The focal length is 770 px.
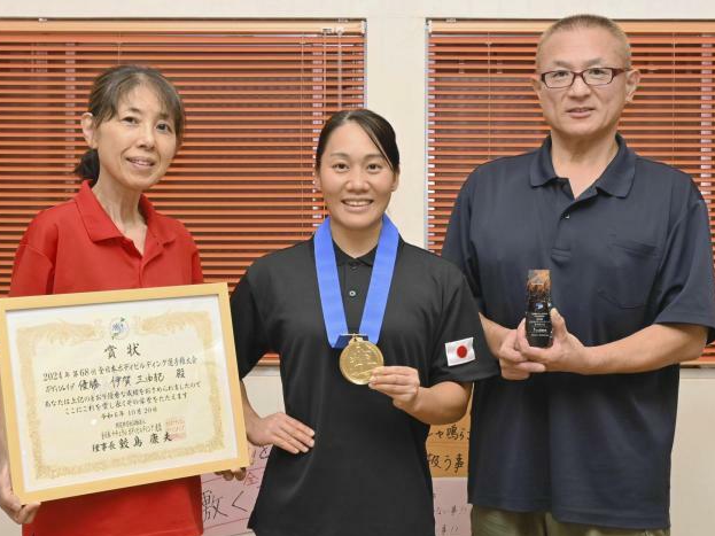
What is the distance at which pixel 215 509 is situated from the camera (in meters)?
3.15

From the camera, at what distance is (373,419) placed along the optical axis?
1.72 m

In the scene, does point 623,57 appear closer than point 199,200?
Yes

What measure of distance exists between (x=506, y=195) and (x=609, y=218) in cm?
27

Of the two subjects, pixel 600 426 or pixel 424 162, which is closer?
pixel 600 426

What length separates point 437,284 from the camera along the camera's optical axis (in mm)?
1804

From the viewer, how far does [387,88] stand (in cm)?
314

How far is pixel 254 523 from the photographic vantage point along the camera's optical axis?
179 centimetres

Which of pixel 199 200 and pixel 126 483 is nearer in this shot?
pixel 126 483

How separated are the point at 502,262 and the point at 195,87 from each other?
178 centimetres

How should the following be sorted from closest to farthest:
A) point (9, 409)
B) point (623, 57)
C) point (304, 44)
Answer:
point (9, 409) < point (623, 57) < point (304, 44)

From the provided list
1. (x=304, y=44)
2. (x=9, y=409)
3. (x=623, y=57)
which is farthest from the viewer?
(x=304, y=44)

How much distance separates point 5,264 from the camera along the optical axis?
3175 millimetres

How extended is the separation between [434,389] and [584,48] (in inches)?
36.0

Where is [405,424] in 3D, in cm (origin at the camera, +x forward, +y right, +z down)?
(175, 11, 36)

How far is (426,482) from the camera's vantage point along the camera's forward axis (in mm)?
1788

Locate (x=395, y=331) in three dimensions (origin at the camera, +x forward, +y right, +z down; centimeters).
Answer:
(173, 9, 14)

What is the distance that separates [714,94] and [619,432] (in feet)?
6.33

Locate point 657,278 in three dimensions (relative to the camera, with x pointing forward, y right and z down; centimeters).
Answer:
(188, 73, 3)

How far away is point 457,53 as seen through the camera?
10.4 ft

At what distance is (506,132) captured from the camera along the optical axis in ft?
10.5

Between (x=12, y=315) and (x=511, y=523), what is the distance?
1.27 meters

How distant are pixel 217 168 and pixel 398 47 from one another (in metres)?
0.89
